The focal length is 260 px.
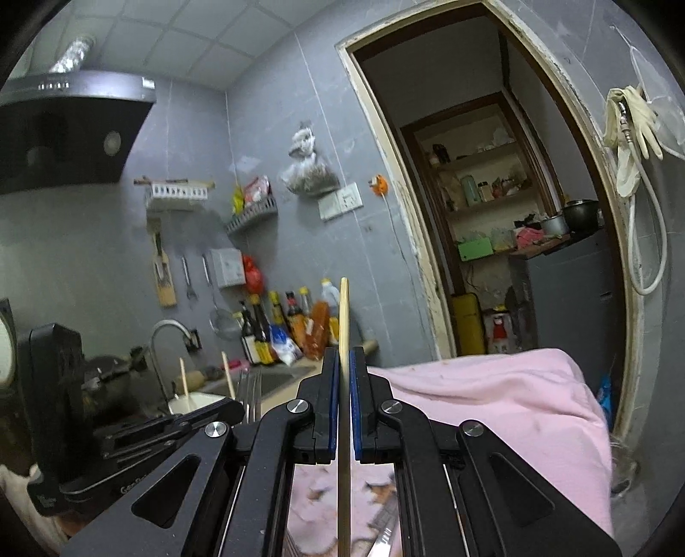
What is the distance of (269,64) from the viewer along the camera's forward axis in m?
1.001

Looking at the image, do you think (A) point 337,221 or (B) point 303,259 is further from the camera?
(B) point 303,259

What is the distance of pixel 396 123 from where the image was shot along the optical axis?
1.889m

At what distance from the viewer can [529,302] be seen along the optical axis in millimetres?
977

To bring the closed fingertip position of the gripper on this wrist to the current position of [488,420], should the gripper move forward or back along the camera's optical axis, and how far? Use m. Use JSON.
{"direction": "forward", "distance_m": 0.147}

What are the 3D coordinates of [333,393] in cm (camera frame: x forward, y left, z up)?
(9.1, 0.2, -3.9)

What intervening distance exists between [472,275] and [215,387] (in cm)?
186.6

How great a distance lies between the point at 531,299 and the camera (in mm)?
925

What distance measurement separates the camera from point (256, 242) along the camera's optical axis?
46.26 inches

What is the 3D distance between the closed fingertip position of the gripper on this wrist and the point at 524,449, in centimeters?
25.0

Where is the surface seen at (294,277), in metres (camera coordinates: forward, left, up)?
(1.075, 0.187, 0.036)

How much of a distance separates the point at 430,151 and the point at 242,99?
4.977ft

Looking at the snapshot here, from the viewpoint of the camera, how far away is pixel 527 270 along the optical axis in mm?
908

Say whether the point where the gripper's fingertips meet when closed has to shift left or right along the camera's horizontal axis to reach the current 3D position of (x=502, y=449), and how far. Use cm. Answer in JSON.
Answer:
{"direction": "right", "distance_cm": 4.5}

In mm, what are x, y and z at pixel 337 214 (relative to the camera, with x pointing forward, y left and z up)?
(922, 10, 256)

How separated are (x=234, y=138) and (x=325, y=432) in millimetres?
1512

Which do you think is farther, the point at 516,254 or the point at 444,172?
the point at 444,172

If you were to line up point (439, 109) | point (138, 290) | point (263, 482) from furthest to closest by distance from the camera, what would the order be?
point (439, 109), point (138, 290), point (263, 482)

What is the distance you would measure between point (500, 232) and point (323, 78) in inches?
63.12

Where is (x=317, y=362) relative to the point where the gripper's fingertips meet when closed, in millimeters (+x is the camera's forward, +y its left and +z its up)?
(706, 74, -212)

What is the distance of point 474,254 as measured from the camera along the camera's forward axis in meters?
1.723

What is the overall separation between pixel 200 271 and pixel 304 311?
1.533 ft

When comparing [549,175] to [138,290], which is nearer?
[138,290]

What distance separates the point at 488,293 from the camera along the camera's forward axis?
179.3cm

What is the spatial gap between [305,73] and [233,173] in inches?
24.67

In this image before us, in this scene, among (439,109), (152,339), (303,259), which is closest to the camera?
(152,339)

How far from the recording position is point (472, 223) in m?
1.844
